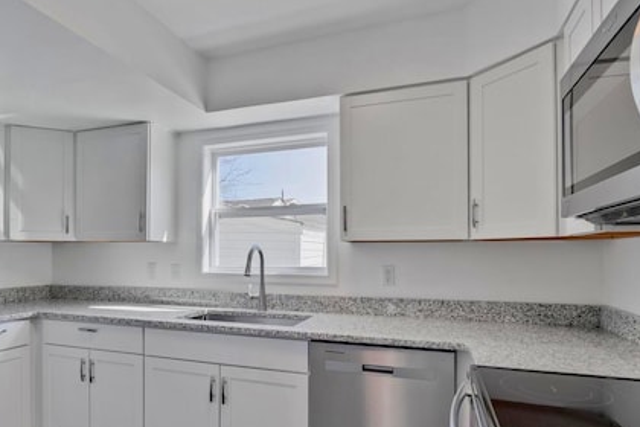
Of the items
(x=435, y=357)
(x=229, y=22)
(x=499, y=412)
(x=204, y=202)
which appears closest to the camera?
(x=499, y=412)

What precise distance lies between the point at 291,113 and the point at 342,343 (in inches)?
55.7

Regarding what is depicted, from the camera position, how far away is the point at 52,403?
225 cm

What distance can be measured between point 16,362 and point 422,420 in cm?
214

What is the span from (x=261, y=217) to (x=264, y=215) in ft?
0.09

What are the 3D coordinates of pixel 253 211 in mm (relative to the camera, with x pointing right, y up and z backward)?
(-449, 9, -2841)

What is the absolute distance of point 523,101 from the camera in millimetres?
1941

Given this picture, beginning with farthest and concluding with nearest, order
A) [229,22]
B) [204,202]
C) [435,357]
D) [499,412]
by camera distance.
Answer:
[204,202] > [229,22] > [435,357] > [499,412]

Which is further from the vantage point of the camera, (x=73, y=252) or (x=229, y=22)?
(x=73, y=252)

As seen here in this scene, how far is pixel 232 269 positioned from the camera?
9.30ft

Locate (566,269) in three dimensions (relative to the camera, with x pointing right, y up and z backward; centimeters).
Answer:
(118, -28, -226)

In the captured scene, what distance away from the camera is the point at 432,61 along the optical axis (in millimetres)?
2256

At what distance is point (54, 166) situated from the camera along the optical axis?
2.72 m

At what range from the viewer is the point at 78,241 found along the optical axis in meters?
2.83

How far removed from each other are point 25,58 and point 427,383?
2.13 metres

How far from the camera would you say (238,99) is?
2503 millimetres

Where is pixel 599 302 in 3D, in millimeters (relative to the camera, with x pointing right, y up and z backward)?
(1305, -434, -2201)

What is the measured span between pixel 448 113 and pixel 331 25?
0.74 meters

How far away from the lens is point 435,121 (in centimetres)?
221

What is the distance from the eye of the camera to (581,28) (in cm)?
159

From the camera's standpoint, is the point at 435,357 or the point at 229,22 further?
the point at 229,22

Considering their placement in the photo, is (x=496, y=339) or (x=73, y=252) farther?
(x=73, y=252)

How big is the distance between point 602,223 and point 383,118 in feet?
4.06
